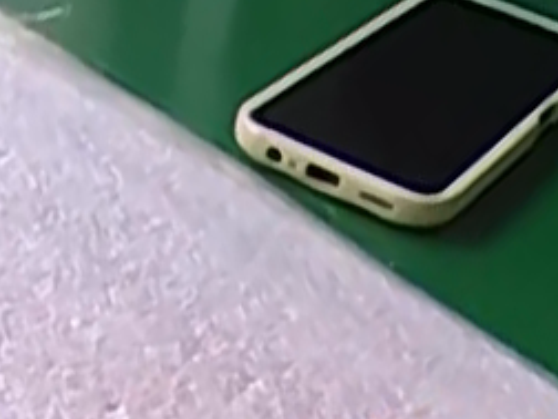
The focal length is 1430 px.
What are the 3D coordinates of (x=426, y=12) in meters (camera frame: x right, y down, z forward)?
(0.060, -0.081, 0.596)

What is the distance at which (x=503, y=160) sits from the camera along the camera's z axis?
519 mm

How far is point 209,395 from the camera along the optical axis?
362 mm

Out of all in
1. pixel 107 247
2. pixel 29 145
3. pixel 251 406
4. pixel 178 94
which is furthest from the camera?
pixel 178 94

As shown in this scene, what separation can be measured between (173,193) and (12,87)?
8.7 centimetres

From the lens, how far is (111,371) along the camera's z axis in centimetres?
36.1

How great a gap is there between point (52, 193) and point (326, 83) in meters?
0.16

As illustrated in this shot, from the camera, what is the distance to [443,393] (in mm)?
380

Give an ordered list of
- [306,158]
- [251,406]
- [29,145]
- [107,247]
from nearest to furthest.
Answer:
[251,406], [107,247], [29,145], [306,158]

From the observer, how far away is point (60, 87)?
1.604ft

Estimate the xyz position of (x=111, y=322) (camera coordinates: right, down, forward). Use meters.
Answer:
(-0.044, 0.030, 0.376)

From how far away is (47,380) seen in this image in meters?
0.36

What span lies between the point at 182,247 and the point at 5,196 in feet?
0.18

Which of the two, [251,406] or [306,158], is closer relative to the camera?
[251,406]

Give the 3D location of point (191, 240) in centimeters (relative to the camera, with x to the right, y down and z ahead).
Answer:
(-2.5, 0.9, 41.3)

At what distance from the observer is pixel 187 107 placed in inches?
32.25

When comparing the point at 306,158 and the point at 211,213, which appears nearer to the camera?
the point at 211,213

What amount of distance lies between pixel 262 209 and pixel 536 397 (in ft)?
0.34

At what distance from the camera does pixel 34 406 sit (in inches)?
13.73

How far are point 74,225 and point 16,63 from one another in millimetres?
121

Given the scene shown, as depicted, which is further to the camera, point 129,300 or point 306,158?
point 306,158

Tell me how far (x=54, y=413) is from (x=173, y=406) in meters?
0.03

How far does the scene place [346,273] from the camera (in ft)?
1.37
